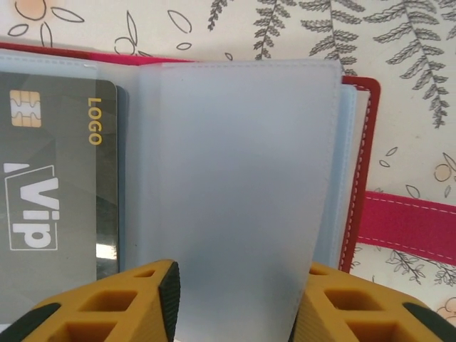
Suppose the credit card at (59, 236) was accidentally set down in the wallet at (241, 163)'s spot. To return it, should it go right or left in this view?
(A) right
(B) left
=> B
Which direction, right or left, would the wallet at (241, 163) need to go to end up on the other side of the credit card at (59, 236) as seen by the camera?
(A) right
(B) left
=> B
